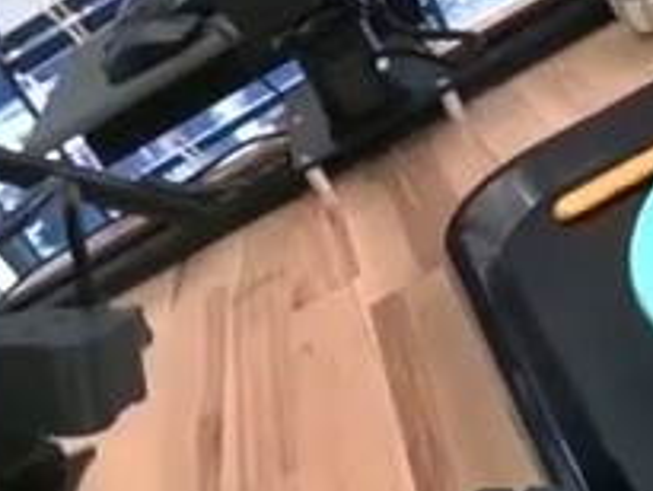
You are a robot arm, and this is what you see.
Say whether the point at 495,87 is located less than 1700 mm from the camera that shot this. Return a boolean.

true

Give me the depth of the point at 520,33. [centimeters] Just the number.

75.6

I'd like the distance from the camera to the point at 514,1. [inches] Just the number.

31.0

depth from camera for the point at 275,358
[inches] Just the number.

21.8

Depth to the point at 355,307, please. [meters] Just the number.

0.554

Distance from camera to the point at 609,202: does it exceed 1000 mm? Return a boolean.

false

